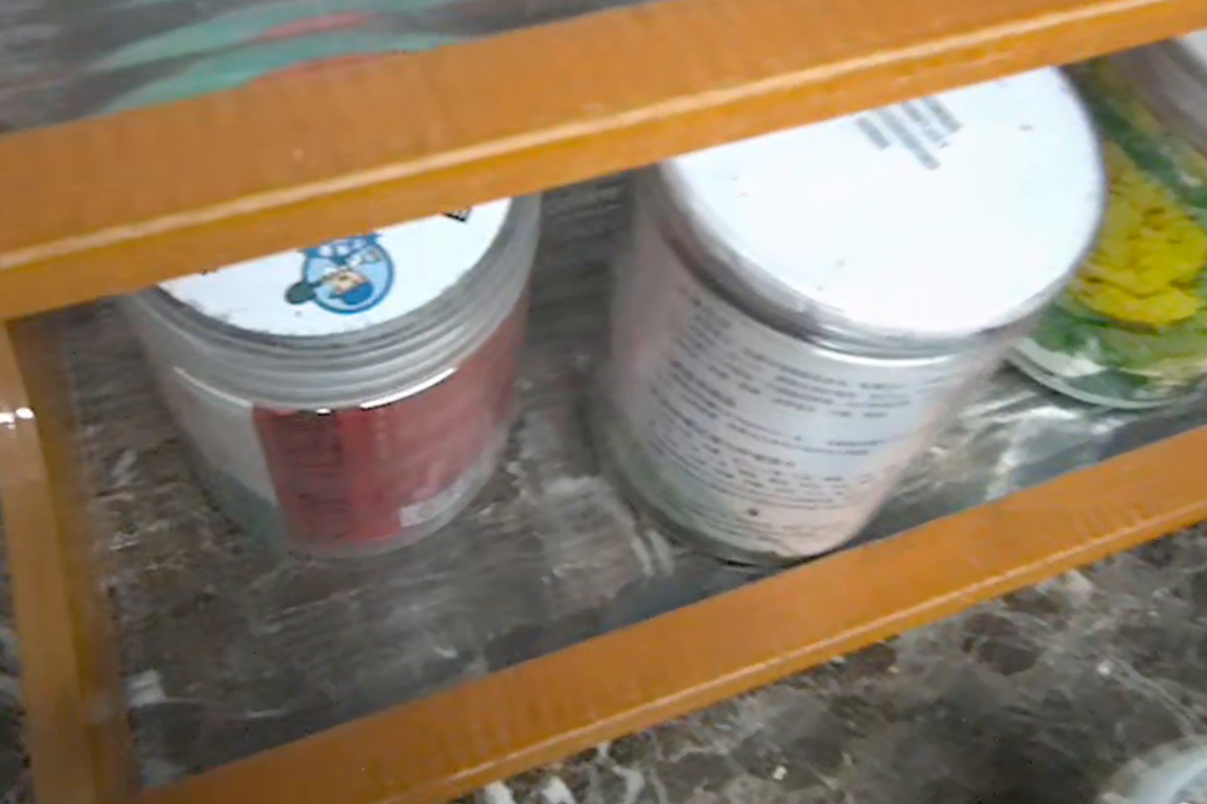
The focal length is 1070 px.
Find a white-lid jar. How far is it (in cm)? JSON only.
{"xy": [334, 362], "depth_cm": 18.2}
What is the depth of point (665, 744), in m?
0.25
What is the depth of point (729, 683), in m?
0.24
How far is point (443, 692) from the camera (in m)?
0.25
